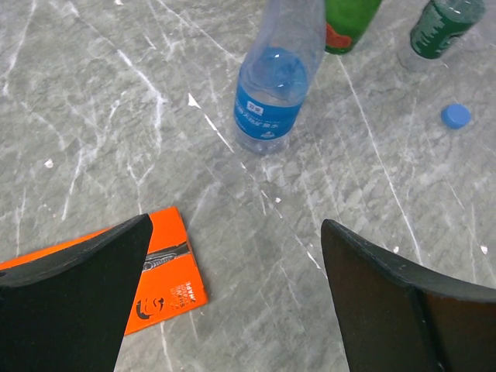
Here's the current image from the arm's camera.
If the image is cropped to the columns between its left edge and the blue cap seen at (455, 115)'s center, is the blue label seen at (264, 122)'s center inside the crop?
(A) no (B) yes
Answer: B
If this photo were printed on thin paper and viewed through the back against a light, would the blue cap seen at (455, 115) appear to the right or left of the blue label seen at (264, 122)?
(A) left (B) right
Answer: A
If the green bottle seen at (349, 17) and the blue-labelled bottle seen at (277, 70) were slid sideways until both sat on one line of sight from the camera, which would block the view of the other, the green bottle seen at (349, 17) or the blue-labelled bottle seen at (277, 70)?
(A) the green bottle (B) the blue-labelled bottle
Answer: B
If this were one lens of a stereo pair, which would show the larger disparity between left and right images: the blue cap seen at (455, 115) or the blue-labelled bottle seen at (277, 70)?
(A) the blue cap (B) the blue-labelled bottle
Answer: B
